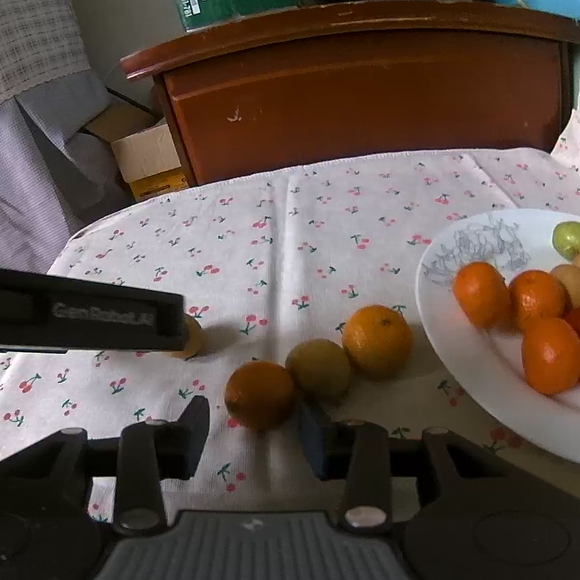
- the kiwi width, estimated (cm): 2.6
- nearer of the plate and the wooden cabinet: plate
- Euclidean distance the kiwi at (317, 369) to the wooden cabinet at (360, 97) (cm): 29.6
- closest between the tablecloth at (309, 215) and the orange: orange
